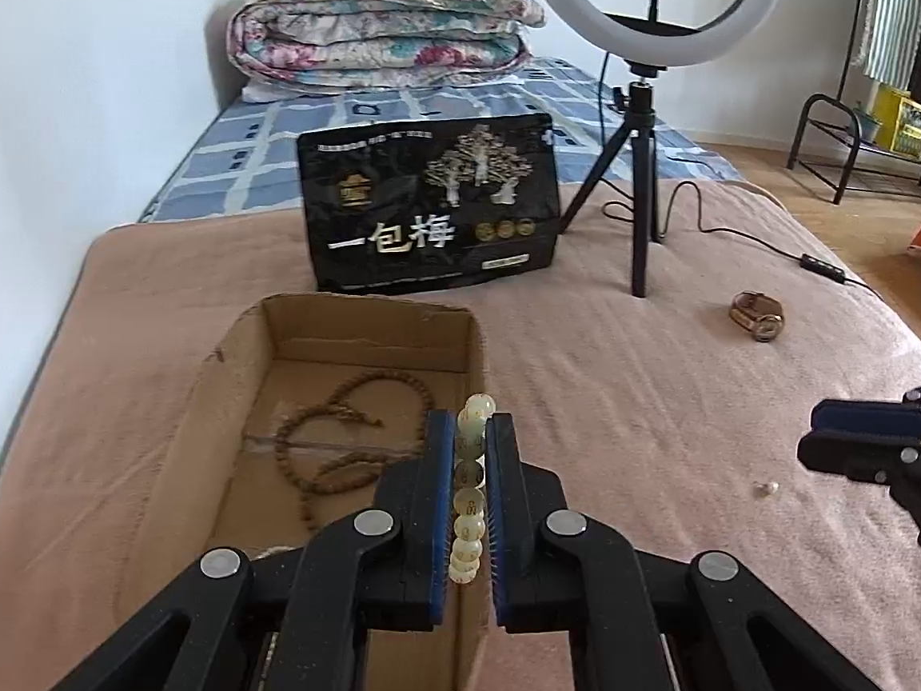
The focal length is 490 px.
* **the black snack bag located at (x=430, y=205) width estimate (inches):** 6.0
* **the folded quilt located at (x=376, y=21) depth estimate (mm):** 976
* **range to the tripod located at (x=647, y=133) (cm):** 43.4
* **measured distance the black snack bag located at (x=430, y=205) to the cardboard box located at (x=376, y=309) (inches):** 5.2
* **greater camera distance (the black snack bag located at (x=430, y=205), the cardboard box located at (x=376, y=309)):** black snack bag
